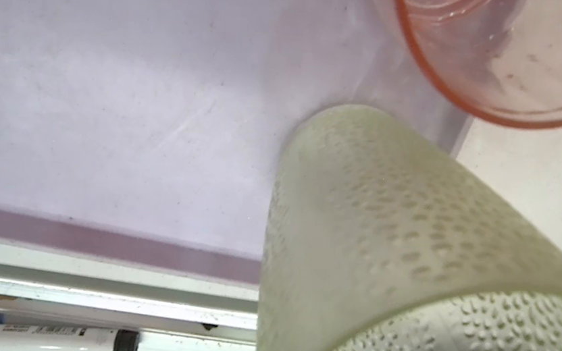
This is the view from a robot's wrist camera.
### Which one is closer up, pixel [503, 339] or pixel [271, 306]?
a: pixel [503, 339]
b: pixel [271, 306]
b: pixel [271, 306]

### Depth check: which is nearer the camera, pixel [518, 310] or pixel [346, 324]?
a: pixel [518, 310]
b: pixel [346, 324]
b: pixel [346, 324]

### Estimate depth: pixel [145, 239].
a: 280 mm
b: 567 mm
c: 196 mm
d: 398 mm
c: 196 mm

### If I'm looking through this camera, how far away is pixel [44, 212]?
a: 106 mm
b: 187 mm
b: 187 mm

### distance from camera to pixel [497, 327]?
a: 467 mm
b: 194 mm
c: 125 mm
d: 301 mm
c: 125 mm

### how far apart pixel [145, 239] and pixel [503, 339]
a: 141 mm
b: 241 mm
a: 141 mm

